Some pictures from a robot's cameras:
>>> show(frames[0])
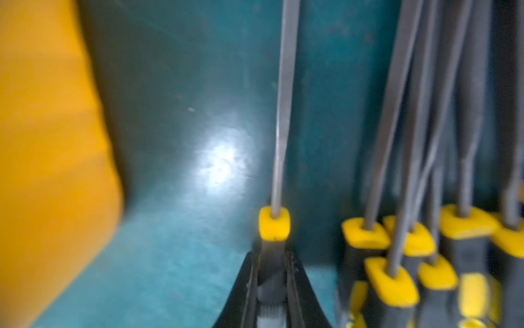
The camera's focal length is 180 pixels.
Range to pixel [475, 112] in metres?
about 0.060 meters
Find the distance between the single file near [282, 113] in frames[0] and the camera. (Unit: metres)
about 0.070 meters
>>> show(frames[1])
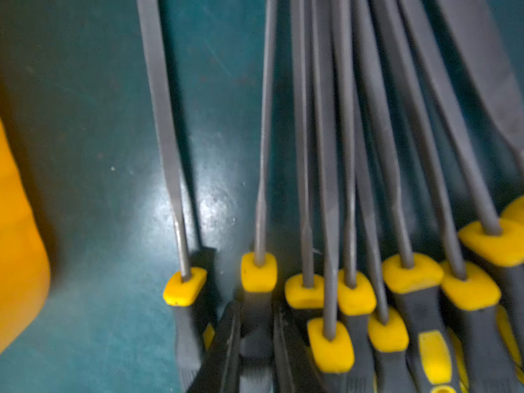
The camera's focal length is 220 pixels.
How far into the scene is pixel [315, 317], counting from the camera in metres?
about 0.075 meters
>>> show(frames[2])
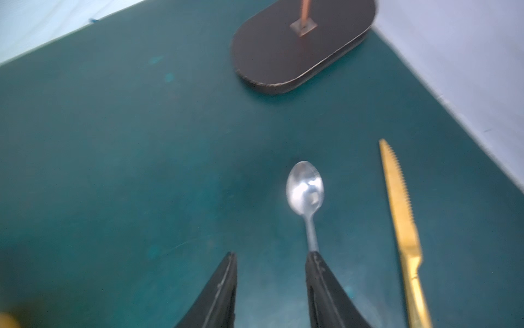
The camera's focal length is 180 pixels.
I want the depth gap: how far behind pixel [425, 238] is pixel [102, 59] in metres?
about 0.114 meters
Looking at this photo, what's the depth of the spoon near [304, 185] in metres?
about 0.220 meters
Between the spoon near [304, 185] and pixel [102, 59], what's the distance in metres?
about 0.384 meters
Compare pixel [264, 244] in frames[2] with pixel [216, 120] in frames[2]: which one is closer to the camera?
pixel [264, 244] in frames[2]
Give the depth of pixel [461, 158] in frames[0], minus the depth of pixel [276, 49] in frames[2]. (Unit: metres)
-0.198 meters
